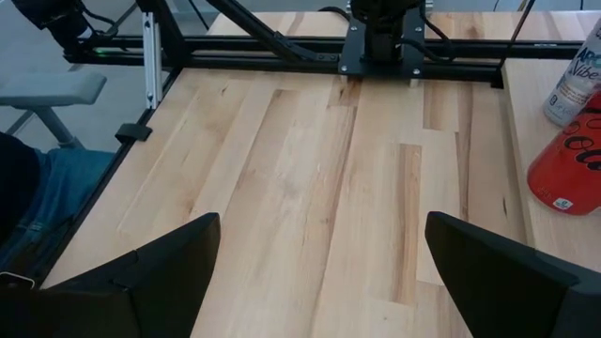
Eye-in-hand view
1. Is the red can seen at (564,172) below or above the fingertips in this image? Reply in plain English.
In the image, the red can seen at (564,172) is above the fingertips.
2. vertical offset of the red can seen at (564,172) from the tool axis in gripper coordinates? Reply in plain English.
The up/down move of the end effector in its own frame that lines it up with the red can seen at (564,172) is 3.6 centimetres down.
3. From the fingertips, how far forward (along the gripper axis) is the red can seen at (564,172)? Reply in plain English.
Only counting the approach direction, the red can seen at (564,172) is forward of the fingertip plane by 14.4 centimetres.
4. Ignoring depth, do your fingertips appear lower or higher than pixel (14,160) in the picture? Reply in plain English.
The fingertips are lower in the picture.
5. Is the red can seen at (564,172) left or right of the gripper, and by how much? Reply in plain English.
The lateral offset of the red can seen at (564,172) from the gripper fingertips is 21.8 centimetres to the right.
